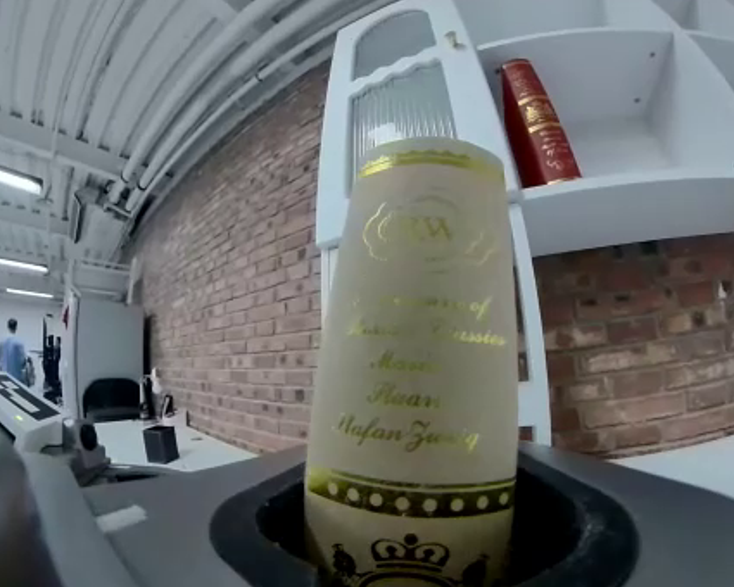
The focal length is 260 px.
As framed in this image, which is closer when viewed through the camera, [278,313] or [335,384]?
[335,384]

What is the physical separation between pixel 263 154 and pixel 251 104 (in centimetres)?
60.4

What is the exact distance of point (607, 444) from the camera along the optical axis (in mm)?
352

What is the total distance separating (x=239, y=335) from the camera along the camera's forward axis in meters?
1.058

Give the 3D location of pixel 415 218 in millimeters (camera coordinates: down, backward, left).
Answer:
(-22, -73, -13)

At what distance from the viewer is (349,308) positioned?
7.2 centimetres

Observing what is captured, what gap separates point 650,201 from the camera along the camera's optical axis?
0.217 meters

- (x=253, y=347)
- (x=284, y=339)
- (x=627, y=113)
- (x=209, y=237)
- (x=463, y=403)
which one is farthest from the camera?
(x=209, y=237)

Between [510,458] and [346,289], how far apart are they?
0.219 ft

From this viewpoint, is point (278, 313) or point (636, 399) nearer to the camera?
point (636, 399)

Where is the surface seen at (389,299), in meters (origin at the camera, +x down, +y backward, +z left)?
(0.002, -0.067, -0.006)

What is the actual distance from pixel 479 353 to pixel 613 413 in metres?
0.603

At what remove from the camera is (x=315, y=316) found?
2.740ft

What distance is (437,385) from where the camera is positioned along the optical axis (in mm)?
57

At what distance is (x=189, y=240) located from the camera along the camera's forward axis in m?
1.531

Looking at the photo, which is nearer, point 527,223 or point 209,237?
point 527,223

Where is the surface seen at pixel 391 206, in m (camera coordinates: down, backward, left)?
(-0.026, -0.077, -0.007)

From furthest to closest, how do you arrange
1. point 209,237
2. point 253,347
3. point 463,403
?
point 209,237
point 253,347
point 463,403

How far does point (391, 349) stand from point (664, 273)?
67.4 cm

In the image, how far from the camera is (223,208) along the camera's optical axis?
4.343 feet

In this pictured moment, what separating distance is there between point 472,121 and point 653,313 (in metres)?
0.529

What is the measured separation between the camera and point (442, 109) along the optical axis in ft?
1.110

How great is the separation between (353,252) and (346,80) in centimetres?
57.4
